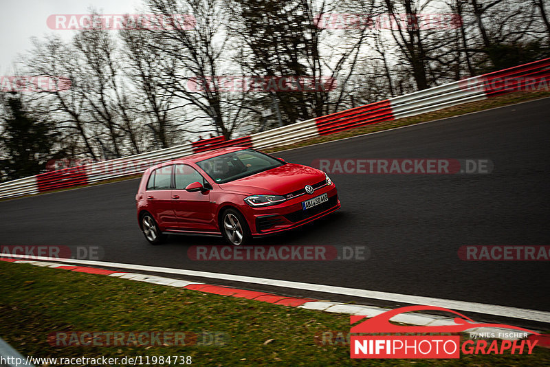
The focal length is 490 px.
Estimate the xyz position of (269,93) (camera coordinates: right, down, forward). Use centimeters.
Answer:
(-28, -488, 2617)

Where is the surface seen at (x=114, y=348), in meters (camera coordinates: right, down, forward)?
(-1.36, 1.40, 4.12)

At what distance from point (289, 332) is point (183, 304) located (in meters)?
1.68

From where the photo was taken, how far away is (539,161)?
8.25m

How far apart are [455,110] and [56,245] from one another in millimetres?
12962

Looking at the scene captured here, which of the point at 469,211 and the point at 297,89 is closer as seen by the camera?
the point at 469,211

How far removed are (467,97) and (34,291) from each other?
49.3ft

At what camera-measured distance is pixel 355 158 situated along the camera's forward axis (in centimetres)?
1281

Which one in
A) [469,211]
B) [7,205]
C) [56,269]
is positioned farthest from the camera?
[7,205]

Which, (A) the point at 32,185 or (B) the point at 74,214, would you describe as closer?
(B) the point at 74,214

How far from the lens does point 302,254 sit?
6.85m

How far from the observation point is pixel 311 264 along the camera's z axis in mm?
6414

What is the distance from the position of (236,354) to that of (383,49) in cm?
2394

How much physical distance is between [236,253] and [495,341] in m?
4.68

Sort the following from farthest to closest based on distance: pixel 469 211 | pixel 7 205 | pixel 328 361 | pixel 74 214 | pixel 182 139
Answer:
pixel 182 139 → pixel 7 205 → pixel 74 214 → pixel 469 211 → pixel 328 361

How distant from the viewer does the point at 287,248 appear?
7.24 m

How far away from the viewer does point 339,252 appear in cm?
656

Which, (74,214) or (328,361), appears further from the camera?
(74,214)

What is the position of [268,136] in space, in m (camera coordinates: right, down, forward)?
(-0.29, -2.07, 21.33)

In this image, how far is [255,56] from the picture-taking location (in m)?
25.8

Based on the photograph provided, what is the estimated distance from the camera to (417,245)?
6035mm

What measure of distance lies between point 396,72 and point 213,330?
24.3 meters

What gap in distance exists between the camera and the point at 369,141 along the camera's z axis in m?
14.9
